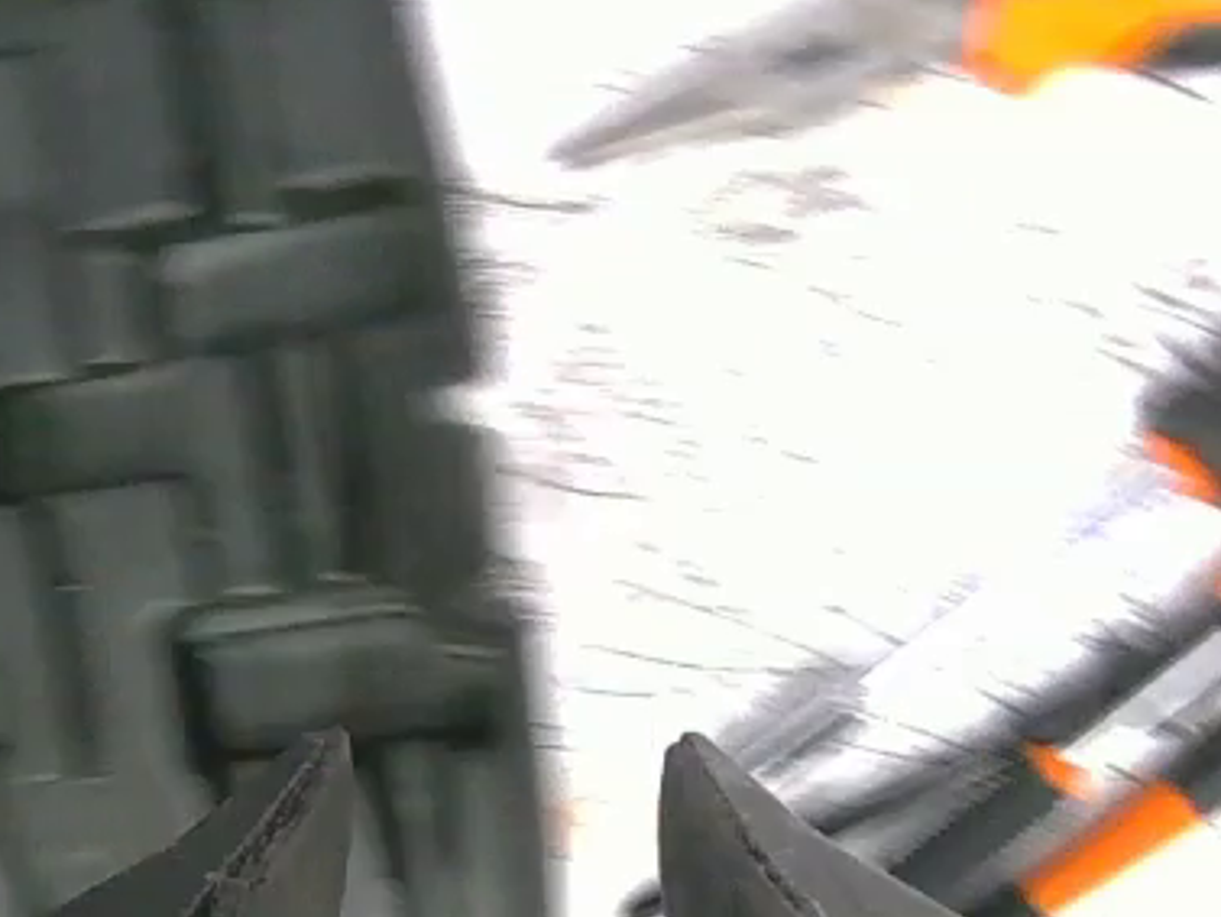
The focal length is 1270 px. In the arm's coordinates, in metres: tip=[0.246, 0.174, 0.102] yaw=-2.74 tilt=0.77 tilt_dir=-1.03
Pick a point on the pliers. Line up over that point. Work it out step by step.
Pliers: at (973, 8)
Where the gripper would land: (577, 647)
Gap right in the picture ≈ 0.070 m
Gap up in the picture ≈ 0.114 m
Picture right, in the arm's axes = (cos(yaw), sin(yaw)) = (cos(-2.74), sin(-2.74)) = (-0.920, -0.391)
Picture up, in the arm's axes = (-sin(yaw), cos(yaw)) = (0.391, -0.920)
Move = gap right × picture right + gap up × picture up = 0.070 × (-0.920, -0.391) + 0.114 × (0.391, -0.920) = (-0.020, -0.132) m
New position = tip + move = (0.246, 0.174) + (-0.020, -0.132) = (0.226, 0.042) m
Distance to move = √((-0.020)² + (-0.132)²) = 0.134 m
Lined up already (within 0.02 m)? 0.134 ≥ 0.02, so no
